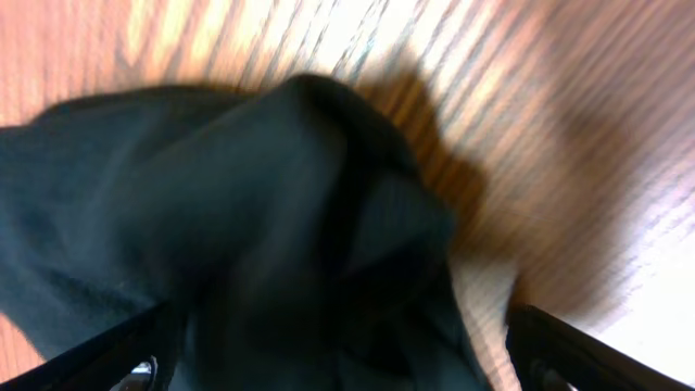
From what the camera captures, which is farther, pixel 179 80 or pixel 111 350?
pixel 179 80

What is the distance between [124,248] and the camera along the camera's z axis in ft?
0.359

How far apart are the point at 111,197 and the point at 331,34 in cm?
8.3

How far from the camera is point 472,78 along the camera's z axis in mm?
83

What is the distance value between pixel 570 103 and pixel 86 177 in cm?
14.3

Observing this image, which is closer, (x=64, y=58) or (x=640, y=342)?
(x=640, y=342)

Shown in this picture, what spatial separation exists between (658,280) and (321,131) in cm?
9.2

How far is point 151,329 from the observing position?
81 millimetres

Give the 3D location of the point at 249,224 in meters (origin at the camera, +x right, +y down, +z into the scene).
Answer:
(-0.027, 0.009, 0.101)

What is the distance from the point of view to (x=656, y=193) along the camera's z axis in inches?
3.13

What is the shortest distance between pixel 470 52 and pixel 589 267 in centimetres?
6.3

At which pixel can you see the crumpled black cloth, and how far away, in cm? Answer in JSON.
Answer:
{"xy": [250, 239], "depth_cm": 10.2}

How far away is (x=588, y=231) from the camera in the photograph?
0.286 ft

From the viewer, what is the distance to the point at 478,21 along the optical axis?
7.9 centimetres

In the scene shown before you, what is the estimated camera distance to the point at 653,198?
8.0 centimetres

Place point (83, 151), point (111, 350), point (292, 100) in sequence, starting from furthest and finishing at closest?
point (83, 151) > point (292, 100) > point (111, 350)

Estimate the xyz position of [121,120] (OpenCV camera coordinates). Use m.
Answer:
(-0.071, -0.023, 0.111)

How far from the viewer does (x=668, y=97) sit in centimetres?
7.3
